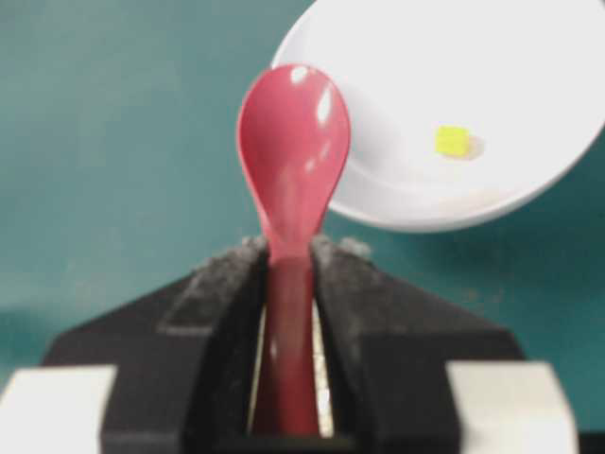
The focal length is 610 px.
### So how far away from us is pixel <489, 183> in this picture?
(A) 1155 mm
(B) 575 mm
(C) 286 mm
(C) 286 mm

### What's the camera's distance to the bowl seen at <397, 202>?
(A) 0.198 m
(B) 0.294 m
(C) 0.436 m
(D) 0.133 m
(B) 0.294 m

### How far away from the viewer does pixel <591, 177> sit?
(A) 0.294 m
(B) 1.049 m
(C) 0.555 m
(A) 0.294 m

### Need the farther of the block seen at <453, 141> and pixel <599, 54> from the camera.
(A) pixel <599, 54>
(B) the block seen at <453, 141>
(B) the block seen at <453, 141>

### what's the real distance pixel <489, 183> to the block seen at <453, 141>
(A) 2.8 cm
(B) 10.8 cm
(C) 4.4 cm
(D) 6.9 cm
(A) 2.8 cm

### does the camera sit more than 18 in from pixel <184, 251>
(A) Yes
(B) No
(B) No

